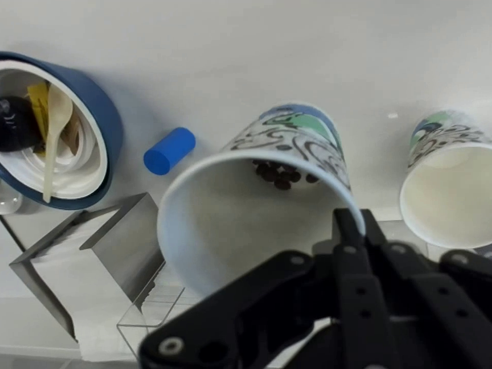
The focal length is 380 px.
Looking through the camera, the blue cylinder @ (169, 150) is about 37.9 cm away.
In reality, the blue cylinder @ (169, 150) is 2.8 cm wide.
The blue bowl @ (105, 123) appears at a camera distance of 39.0 cm.
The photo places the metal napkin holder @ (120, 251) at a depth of 43.5 cm.
